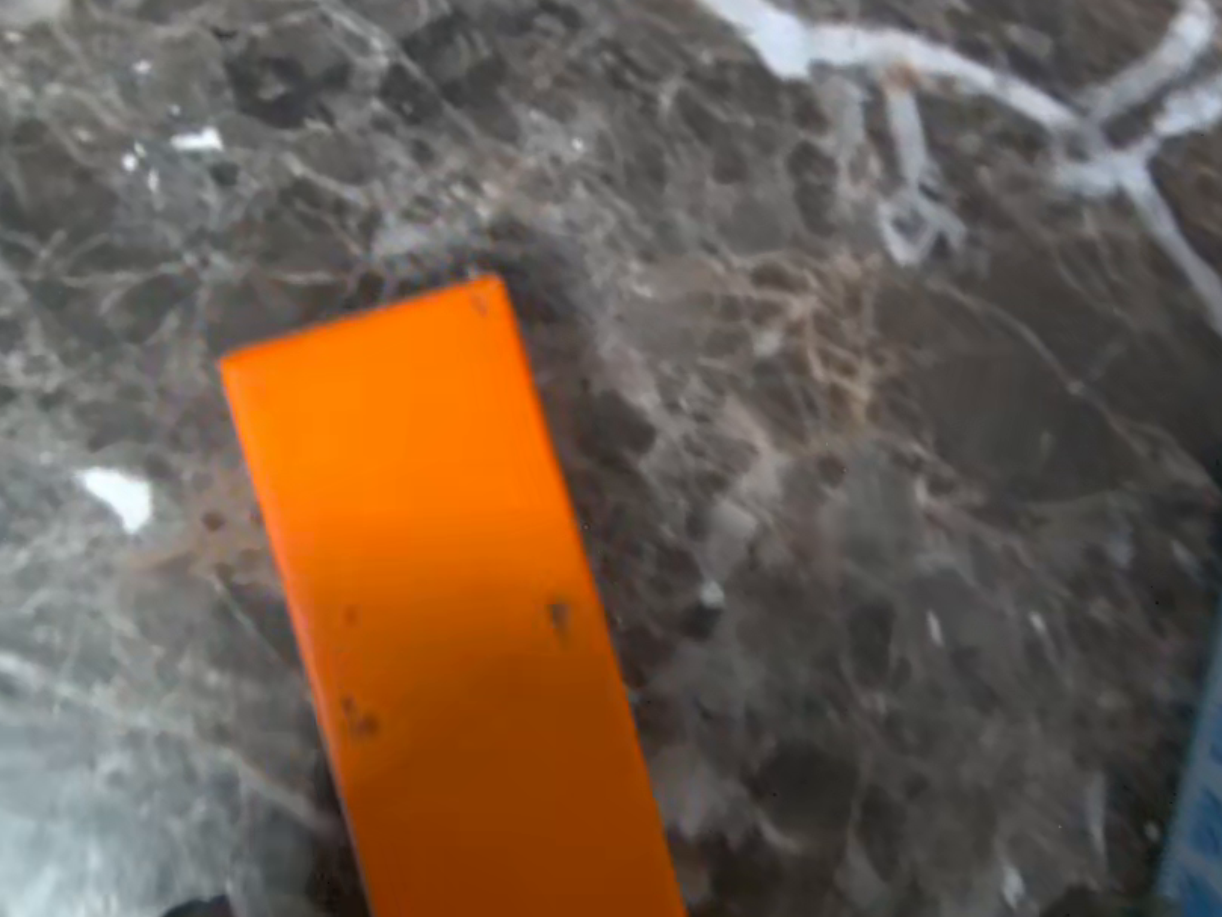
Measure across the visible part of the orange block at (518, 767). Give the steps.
Actual span ≈ 2.9 cm
Edges: (346, 815), (636, 735)
Span in pixels = sqrt((636 - 346)^2 + (815 - 735)^2) = 301 px
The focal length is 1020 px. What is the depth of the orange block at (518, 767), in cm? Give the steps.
Distance = focal length * actual span / span in pixels = 1020 * 2.9 / 301 = 9.8 cm
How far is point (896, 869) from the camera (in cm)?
12.1
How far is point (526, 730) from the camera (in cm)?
10.2
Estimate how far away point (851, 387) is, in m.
0.122
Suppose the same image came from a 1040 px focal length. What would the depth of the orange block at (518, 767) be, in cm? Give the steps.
Distance = focal length * actual span / span in pixels = 1040 * 2.9 / 301 = 10.0 cm
